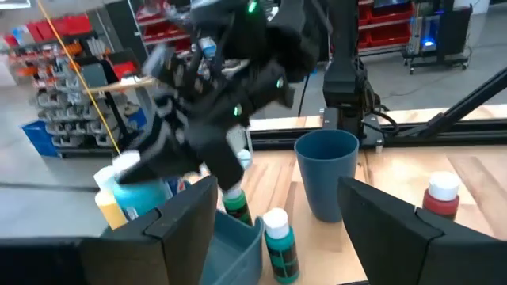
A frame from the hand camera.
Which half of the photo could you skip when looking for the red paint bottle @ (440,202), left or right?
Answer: Left
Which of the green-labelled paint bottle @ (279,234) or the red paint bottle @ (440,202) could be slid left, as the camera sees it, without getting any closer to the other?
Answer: The green-labelled paint bottle
